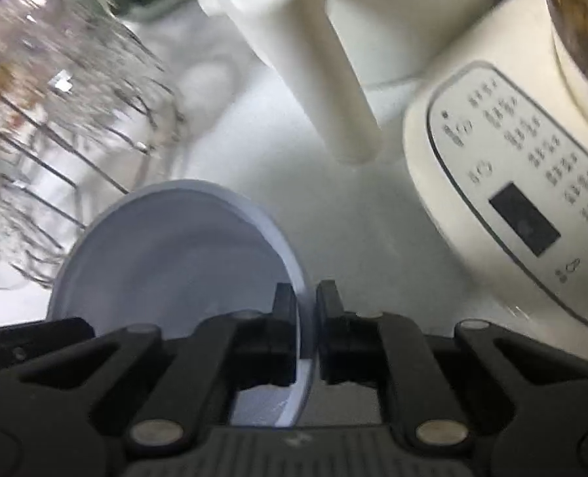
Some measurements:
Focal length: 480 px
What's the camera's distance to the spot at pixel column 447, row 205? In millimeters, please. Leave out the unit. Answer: 186
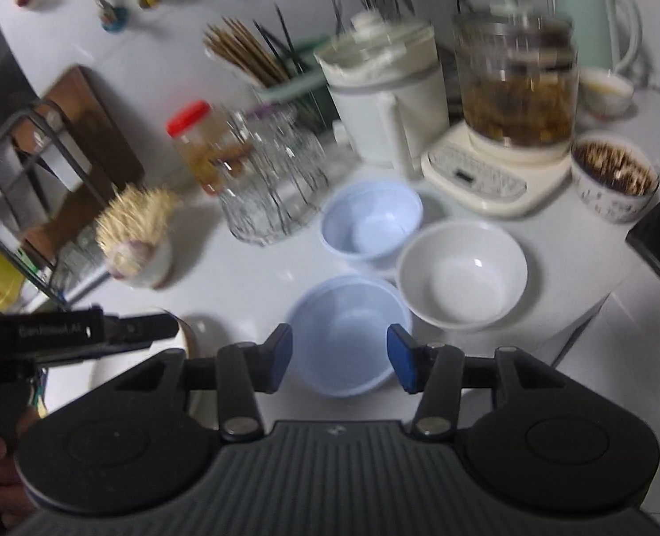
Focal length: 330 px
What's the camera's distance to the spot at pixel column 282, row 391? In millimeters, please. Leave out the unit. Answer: 308
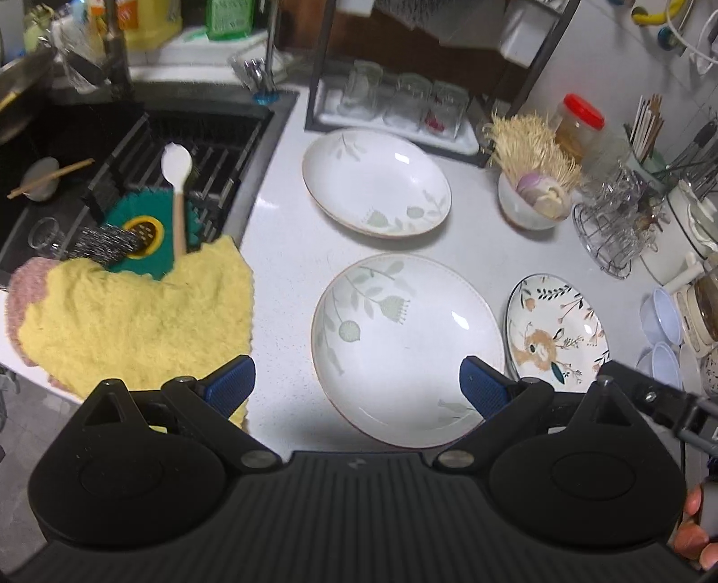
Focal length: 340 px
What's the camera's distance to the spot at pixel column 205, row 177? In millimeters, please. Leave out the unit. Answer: 469
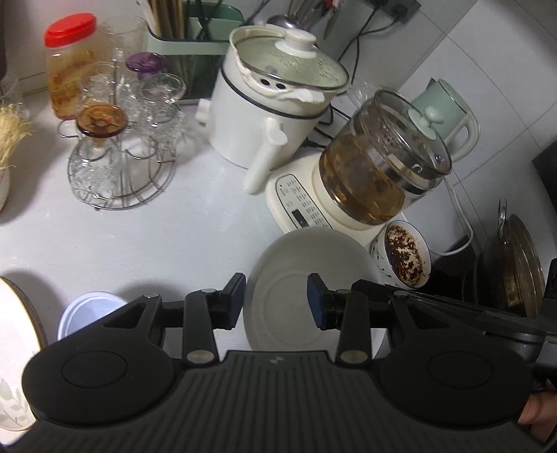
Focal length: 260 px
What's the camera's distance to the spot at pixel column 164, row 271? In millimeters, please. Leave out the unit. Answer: 293
